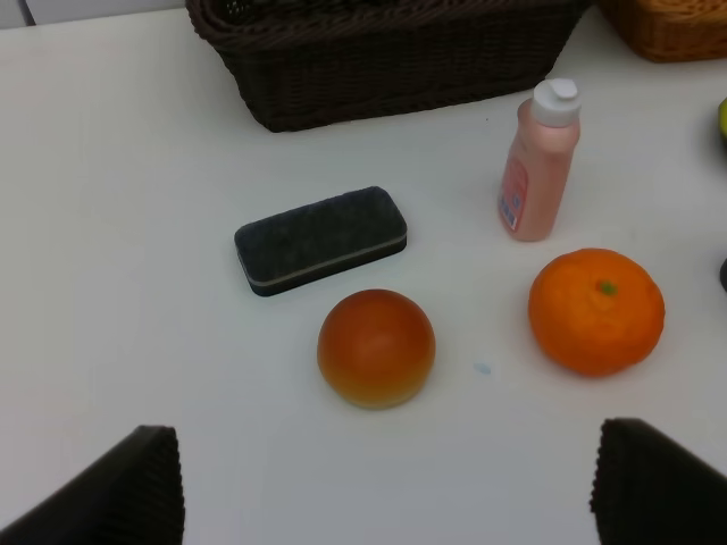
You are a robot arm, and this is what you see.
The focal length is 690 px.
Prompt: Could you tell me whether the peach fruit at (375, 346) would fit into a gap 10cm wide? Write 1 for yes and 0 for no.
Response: 1

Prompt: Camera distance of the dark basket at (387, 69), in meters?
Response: Around 0.474m.

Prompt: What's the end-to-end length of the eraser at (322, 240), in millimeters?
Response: 104mm.

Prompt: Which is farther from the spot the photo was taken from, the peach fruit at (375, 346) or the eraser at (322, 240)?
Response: It would be the eraser.

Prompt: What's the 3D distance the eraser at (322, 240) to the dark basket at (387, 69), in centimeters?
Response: Around 13.8cm, point to point.

